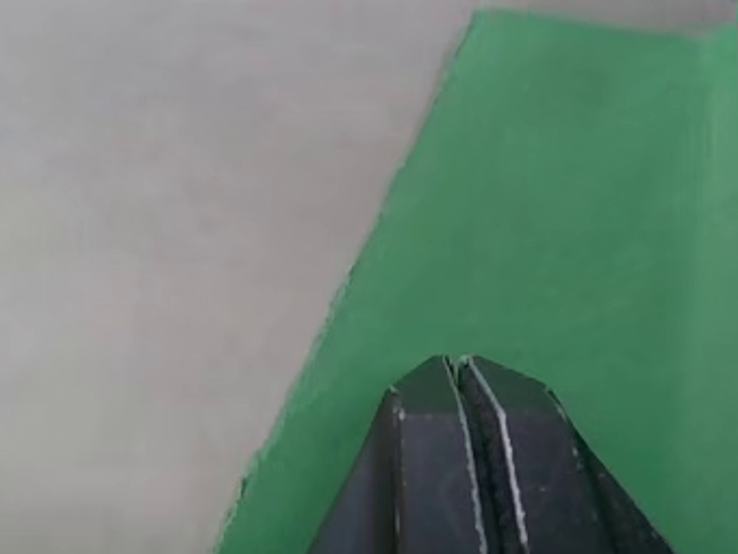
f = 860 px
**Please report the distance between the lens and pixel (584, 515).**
64 mm.

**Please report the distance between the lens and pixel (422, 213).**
125 mm.

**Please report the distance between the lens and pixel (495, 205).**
122 mm.

